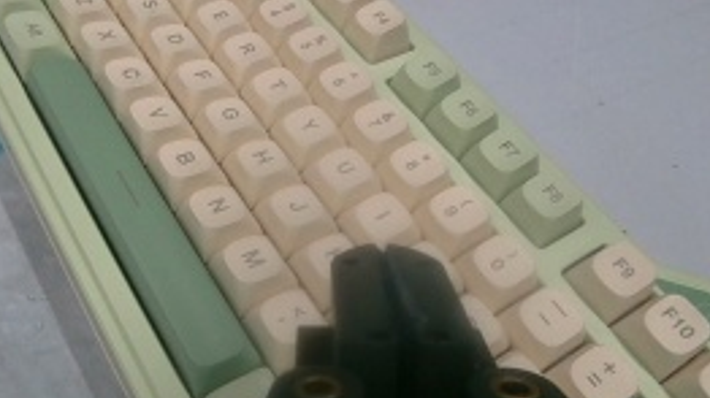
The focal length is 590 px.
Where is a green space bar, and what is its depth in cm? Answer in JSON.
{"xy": [207, 342], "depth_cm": 13.7}
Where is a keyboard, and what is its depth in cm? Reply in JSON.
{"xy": [250, 131], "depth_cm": 17.2}
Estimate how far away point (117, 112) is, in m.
0.174
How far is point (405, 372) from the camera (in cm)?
7.8
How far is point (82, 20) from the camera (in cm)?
18.7
